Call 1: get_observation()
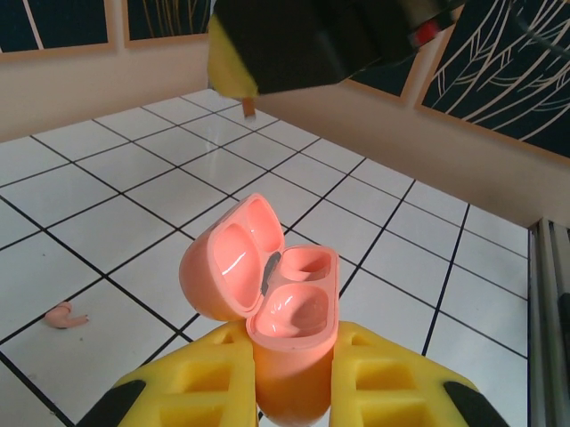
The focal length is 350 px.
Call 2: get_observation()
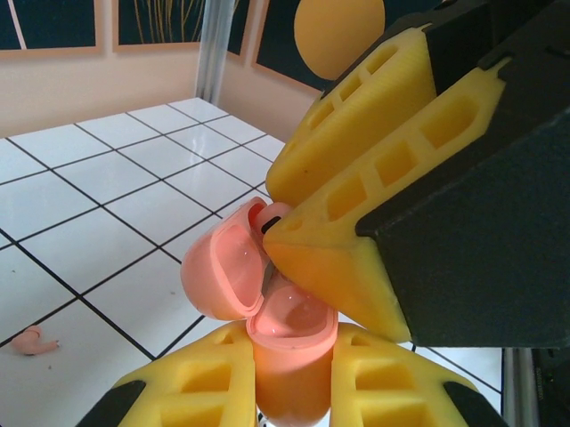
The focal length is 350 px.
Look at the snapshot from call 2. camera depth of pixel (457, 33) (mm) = 89
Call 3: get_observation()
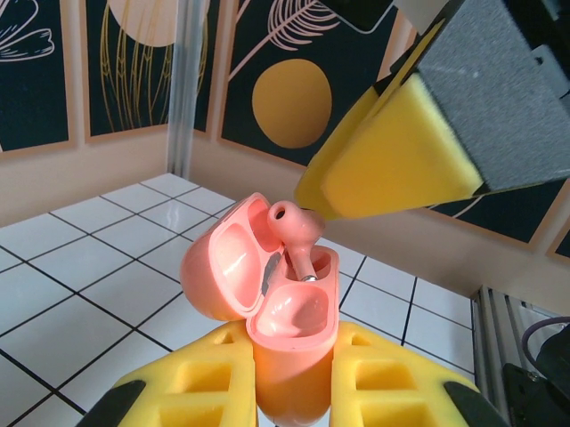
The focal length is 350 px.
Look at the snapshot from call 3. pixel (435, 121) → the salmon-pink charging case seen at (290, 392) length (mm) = 71
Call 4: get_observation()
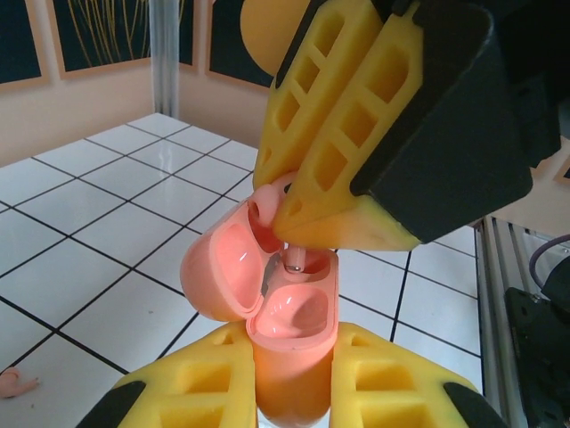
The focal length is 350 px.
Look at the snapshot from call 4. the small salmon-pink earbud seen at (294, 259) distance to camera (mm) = 104
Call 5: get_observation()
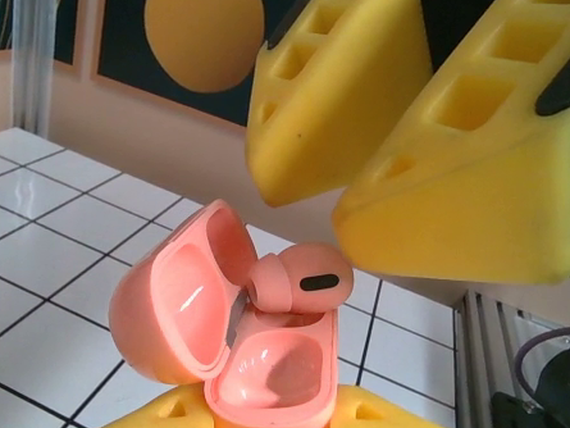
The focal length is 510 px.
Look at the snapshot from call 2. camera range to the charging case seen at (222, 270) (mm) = 75
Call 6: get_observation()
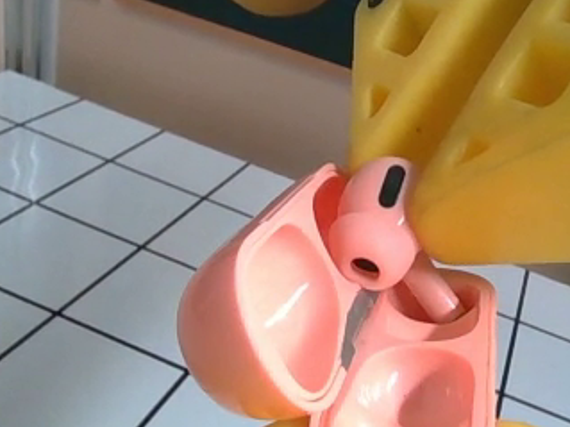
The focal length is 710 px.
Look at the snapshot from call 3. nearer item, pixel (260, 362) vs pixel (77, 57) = pixel (260, 362)
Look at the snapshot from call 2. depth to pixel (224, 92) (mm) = 821
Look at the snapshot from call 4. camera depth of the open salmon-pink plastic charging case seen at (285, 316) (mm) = 91
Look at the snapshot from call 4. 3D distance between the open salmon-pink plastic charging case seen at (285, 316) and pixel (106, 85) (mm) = 724
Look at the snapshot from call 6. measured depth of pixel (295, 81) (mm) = 753
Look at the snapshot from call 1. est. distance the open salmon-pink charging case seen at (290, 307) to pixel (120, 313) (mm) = 281
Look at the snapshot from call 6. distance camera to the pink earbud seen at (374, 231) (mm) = 103
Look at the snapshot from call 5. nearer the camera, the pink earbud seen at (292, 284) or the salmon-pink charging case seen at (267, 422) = salmon-pink charging case
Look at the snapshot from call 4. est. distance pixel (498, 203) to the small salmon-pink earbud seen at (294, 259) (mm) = 56
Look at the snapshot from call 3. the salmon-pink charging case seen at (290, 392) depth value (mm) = 76
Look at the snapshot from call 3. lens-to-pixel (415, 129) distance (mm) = 87
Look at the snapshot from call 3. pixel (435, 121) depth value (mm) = 84
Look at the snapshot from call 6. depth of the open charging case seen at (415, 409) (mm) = 90
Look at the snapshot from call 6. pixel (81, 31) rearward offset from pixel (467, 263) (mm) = 717
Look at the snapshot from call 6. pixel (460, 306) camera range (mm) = 106
